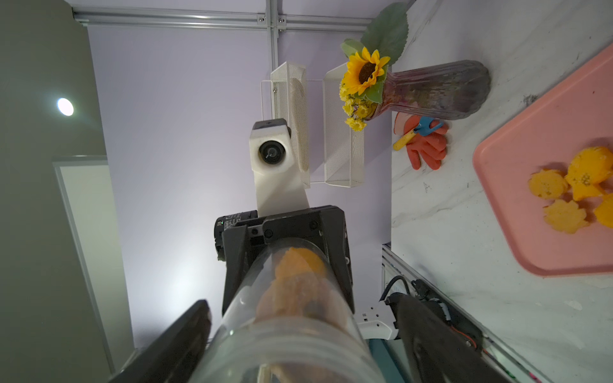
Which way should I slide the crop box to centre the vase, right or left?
right
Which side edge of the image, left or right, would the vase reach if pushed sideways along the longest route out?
left
